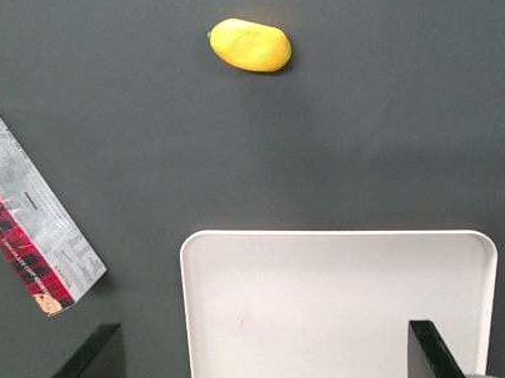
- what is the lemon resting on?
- The lemon is resting directly on the dark grey surface.
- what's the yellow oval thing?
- It looks like a lemon.
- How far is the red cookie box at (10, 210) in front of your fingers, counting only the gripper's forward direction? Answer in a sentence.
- That'd be 33.9 cm.
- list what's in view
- A lemon, a white tray or bin, a red and white printed box, and the dark gripper fingers are in view on a grey surface.
